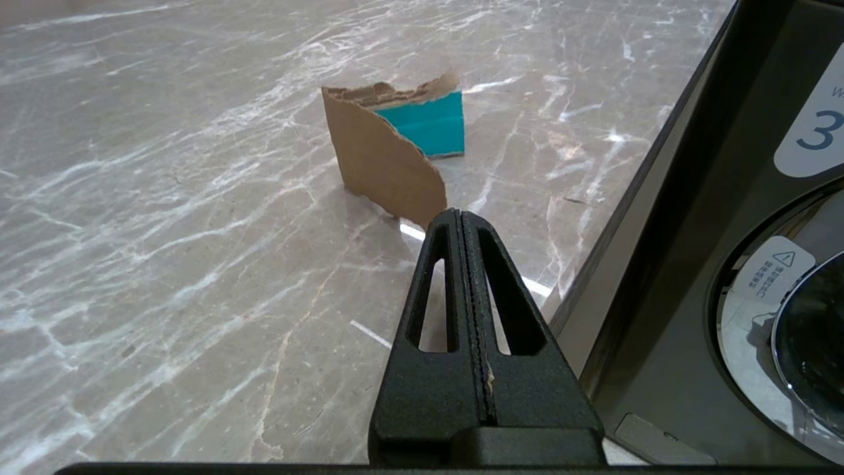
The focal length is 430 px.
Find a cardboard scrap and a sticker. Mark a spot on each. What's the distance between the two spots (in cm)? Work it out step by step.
Cardboard scrap: at (388, 172), depth ≈ 15.3 cm
Sticker: at (781, 261), depth ≈ 49.7 cm
Offset across the image ≈ 43.9 cm
Depth offset = 49.7 - 15.3 = 34.4 cm
Straight-line distance = √(offset across the image² + depth offset²) = √(43.9² + 34.4²) = 55.8 cm
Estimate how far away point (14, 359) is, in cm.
13.0
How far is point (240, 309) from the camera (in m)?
0.142
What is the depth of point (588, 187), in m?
0.180
